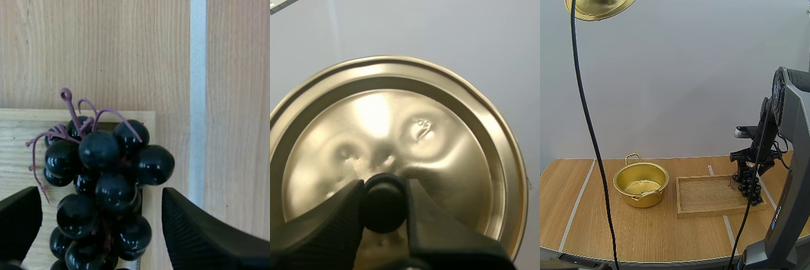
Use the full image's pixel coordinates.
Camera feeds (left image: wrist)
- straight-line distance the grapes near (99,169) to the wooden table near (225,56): 129 millimeters.
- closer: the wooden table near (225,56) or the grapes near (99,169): The grapes.
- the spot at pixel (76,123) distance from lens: 122 millimeters.
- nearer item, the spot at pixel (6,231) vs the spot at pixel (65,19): The spot at pixel (6,231).
